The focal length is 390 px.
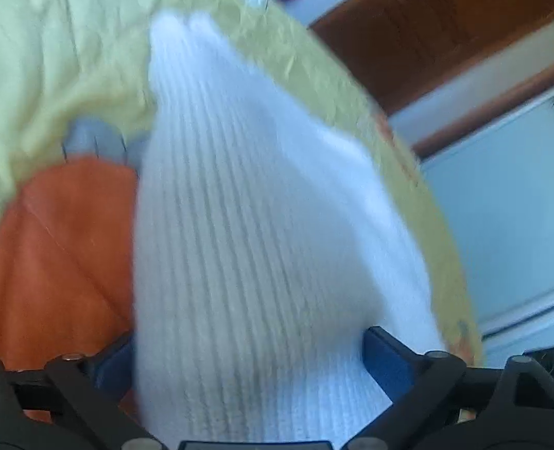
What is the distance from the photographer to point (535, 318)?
942 mm

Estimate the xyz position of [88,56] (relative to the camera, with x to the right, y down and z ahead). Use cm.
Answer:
(-10.3, -9.5, 18.1)

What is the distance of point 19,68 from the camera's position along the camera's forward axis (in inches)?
5.53

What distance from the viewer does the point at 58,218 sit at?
0.131 meters

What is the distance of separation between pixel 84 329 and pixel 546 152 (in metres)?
1.508

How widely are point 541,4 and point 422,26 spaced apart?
94.1 centimetres

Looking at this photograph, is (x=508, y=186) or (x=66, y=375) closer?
(x=66, y=375)

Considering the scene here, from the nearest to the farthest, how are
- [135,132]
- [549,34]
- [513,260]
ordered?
[135,132] < [513,260] < [549,34]

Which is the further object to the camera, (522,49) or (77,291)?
(522,49)

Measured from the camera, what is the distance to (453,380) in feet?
0.267

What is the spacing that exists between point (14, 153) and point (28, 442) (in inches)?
4.61

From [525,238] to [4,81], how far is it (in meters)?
1.365

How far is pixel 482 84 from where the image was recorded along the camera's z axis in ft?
7.275

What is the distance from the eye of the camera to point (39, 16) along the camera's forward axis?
0.161 meters

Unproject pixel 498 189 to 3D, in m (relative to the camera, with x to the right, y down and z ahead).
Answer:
(0.820, -0.139, 1.258)

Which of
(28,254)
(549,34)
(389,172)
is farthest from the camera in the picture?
(549,34)

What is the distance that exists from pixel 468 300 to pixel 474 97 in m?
2.154

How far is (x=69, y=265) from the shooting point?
12.7 centimetres

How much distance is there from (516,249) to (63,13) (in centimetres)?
133.1

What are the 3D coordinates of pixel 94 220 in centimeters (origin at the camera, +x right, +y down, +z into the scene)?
(-7.3, -0.2, 14.3)

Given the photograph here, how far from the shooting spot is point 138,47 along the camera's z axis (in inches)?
8.66

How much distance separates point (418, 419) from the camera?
0.067 m

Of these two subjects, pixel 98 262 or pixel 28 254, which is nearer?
pixel 28 254
